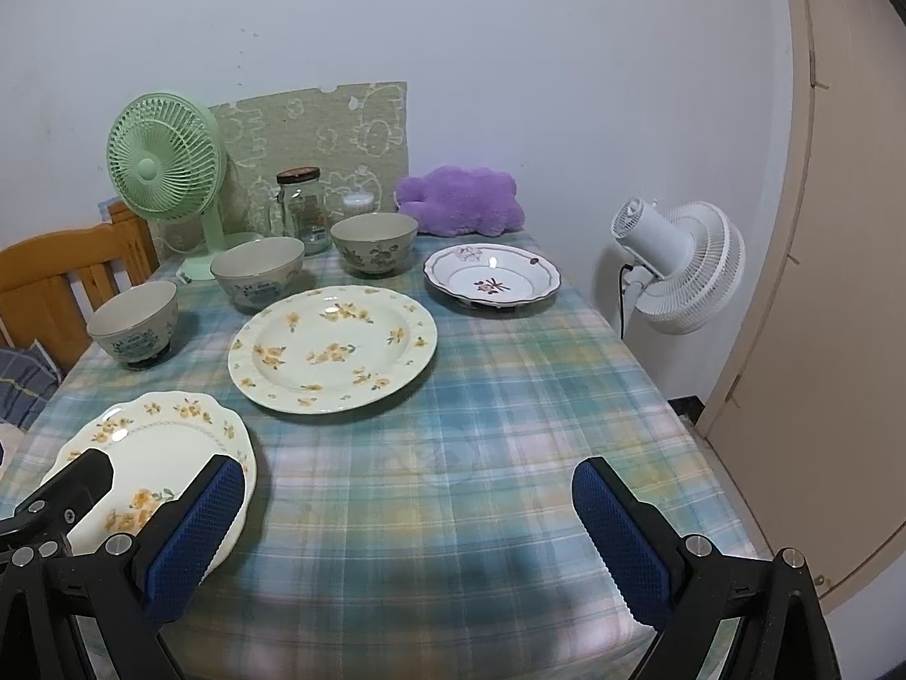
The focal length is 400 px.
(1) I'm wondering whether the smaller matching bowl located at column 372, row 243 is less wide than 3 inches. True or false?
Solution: False.
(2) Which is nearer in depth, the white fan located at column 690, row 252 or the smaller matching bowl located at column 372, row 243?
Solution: The smaller matching bowl.
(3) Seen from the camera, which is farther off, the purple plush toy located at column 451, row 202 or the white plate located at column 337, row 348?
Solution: The purple plush toy.
